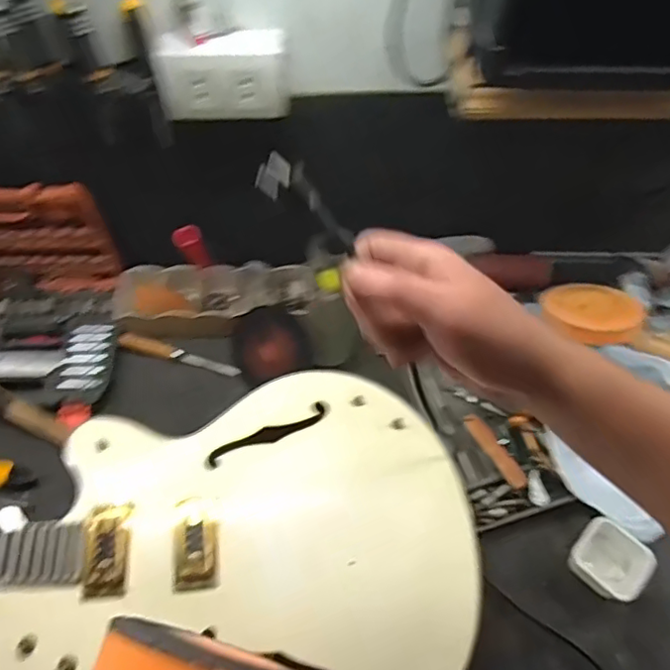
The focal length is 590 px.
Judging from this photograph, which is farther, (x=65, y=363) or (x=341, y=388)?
(x=65, y=363)

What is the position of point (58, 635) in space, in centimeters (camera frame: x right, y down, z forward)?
(-27.1, 29.5, 57.8)

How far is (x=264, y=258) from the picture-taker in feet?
2.833

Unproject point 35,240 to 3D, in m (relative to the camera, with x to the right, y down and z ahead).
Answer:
(-0.424, -0.134, 0.833)

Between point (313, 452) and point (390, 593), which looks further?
point (313, 452)

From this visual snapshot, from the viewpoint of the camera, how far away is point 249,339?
830 millimetres

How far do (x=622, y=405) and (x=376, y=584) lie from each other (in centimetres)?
35.7

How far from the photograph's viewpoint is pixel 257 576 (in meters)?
0.605

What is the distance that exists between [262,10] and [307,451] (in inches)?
18.52

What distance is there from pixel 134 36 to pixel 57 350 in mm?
462

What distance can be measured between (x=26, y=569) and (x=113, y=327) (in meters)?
0.360

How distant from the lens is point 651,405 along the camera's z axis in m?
0.352

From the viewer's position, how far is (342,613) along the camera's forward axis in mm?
593

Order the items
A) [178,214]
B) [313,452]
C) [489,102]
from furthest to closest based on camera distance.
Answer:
[178,214] > [313,452] > [489,102]

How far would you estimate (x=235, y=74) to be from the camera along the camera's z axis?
594mm

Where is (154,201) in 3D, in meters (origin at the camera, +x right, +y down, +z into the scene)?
(-0.236, -0.174, 0.768)

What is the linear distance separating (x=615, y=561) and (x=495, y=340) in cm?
51.2

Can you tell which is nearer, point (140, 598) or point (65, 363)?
point (140, 598)

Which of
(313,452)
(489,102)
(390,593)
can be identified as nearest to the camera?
(489,102)

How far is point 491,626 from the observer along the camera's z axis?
2.242 feet

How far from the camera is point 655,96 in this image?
55.4cm

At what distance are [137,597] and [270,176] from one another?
461mm

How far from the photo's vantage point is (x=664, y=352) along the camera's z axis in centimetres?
77.8
